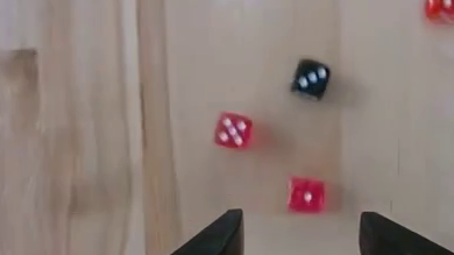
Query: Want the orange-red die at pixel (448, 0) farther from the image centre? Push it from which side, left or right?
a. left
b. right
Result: a
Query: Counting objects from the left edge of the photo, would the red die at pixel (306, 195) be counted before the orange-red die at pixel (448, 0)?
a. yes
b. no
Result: a
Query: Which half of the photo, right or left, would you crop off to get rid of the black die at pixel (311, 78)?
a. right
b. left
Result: a
